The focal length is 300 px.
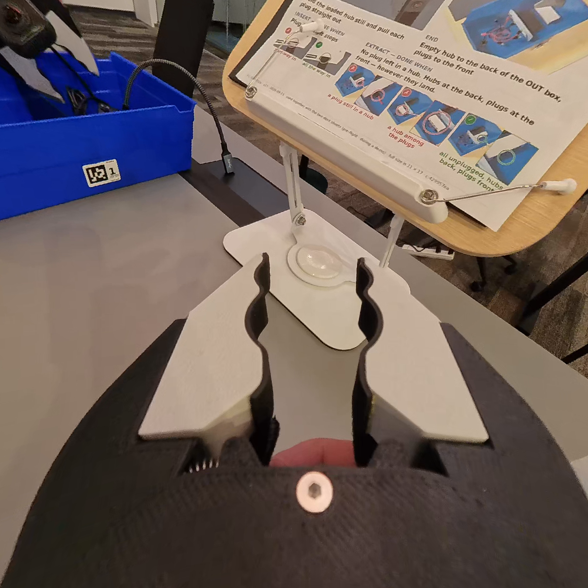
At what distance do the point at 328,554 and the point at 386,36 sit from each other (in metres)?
0.338

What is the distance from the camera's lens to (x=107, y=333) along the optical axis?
0.291 metres

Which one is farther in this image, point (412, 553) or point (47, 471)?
point (47, 471)

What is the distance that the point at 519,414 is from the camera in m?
0.064

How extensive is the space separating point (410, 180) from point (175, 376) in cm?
20.0

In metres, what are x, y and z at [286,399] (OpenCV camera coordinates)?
(-0.004, 0.097, 0.277)

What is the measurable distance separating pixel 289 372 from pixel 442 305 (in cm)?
23.5

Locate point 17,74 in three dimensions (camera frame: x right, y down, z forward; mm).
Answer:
(-336, -270, 386)

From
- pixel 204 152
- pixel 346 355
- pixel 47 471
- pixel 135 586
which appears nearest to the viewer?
pixel 135 586

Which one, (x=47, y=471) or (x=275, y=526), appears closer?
(x=275, y=526)

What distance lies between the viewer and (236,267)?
37.4 centimetres

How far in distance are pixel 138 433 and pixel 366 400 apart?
0.164ft

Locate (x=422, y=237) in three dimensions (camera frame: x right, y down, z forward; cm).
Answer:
(87.1, -37.7, 192.8)

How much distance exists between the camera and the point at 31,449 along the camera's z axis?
0.226 m

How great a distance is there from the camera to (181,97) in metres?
0.431

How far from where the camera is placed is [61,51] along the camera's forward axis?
1.485ft

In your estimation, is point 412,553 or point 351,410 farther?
point 351,410

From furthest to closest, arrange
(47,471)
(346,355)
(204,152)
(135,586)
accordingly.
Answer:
(204,152) > (346,355) > (47,471) > (135,586)

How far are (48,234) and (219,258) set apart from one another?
189mm

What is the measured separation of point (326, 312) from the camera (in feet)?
1.132

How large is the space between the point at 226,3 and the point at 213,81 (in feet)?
7.410

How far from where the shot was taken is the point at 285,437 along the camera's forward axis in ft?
0.837

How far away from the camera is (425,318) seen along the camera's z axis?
0.302ft
